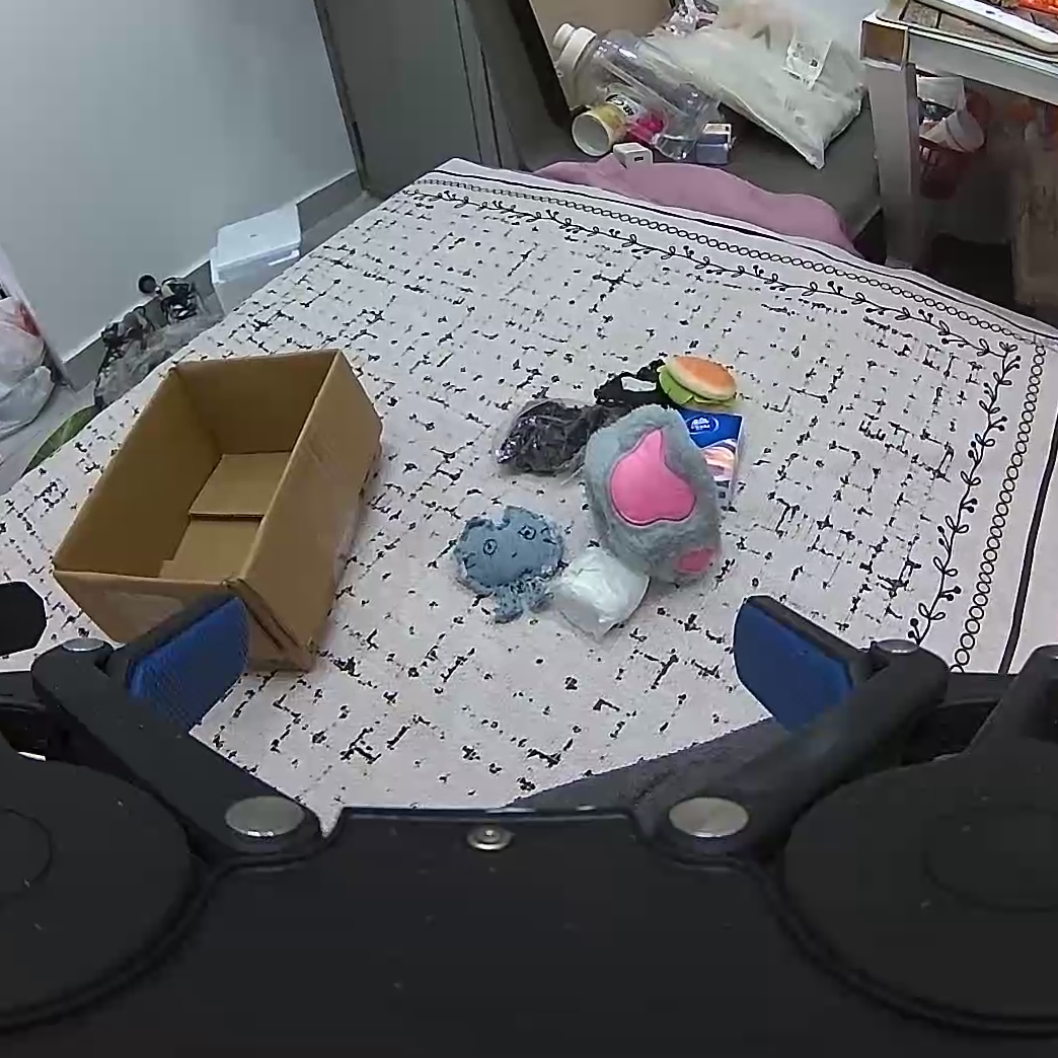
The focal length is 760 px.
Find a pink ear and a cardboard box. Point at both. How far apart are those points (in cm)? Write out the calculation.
Pink ear: pixel (645, 492), depth ~ 39.0 cm
Cardboard box: pixel (233, 482), depth ~ 56.0 cm
Difference in the image plane ~ 27.9 cm
Depth difference = 56.0 - 39.0 = 17.0 cm
Straight-line distance = sqrt(difference in the image plane**2 + depth difference**2) = sqrt(27.9**2 + 17.0**2) = 32.7 cm
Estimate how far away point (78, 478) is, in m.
0.59
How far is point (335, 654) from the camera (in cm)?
43.3
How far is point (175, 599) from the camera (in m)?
0.38
